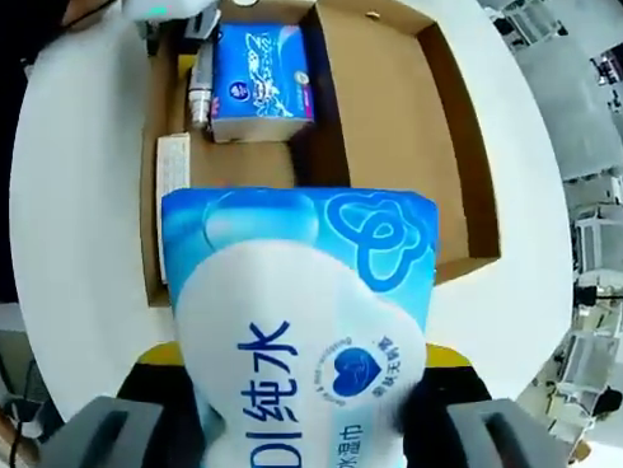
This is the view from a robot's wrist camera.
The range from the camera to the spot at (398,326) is 69 millimetres.
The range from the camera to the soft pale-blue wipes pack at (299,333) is 64 millimetres.
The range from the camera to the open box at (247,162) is 270 millimetres.
